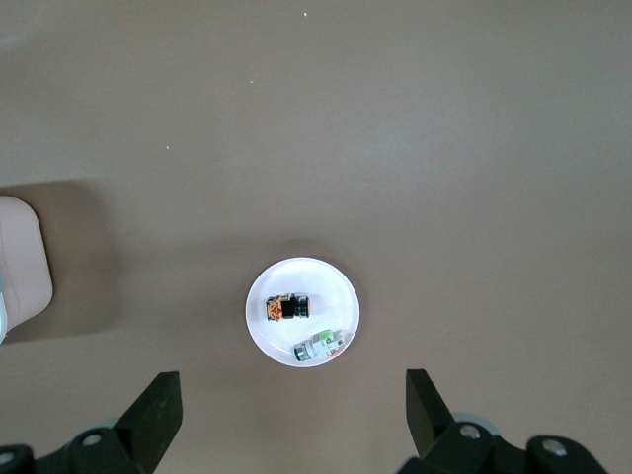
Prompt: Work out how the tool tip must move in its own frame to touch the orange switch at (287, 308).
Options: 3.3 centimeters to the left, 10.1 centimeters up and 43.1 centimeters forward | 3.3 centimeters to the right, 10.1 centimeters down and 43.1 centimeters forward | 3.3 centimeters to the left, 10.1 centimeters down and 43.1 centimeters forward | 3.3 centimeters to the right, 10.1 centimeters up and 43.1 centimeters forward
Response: 3.3 centimeters to the left, 10.1 centimeters down and 43.1 centimeters forward

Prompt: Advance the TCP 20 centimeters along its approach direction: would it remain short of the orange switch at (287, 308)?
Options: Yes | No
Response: Yes

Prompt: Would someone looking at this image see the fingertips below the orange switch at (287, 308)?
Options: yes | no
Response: yes

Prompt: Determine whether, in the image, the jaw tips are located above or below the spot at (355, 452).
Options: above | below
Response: above

